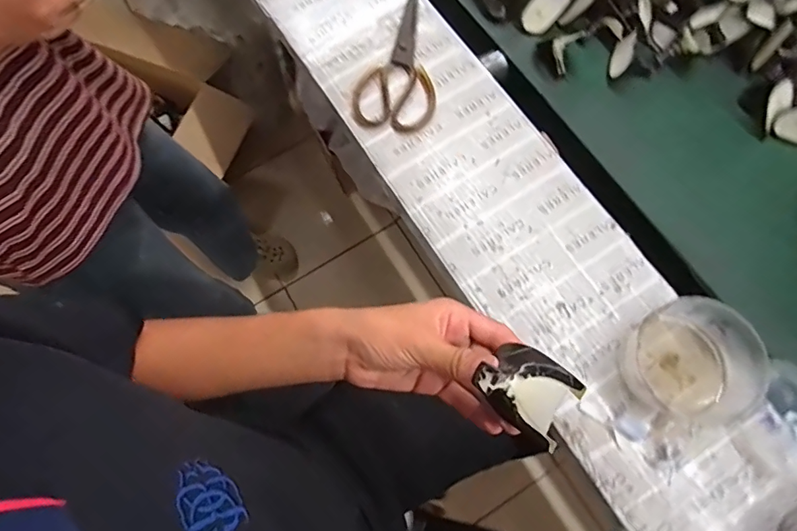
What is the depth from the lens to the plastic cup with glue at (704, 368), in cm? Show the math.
Edges: (618, 361), (770, 361)
Physical size parallel to the image plane ≈ 15.0 cm
Apparent size = 770 − 618 = 152 px
Focal length ≈ 480 px
Distance from the camera = focal length × physical size / apparent size = 480 × 15.0 / 152 = 47.4 cm
